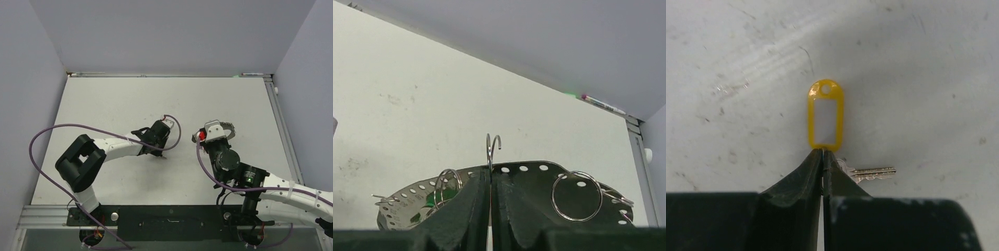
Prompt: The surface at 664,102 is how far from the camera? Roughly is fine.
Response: The surface at 664,102 sits about 759 mm away.

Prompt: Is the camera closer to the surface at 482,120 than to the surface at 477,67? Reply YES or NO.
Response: YES

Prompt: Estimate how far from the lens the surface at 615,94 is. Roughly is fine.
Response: 766 mm.

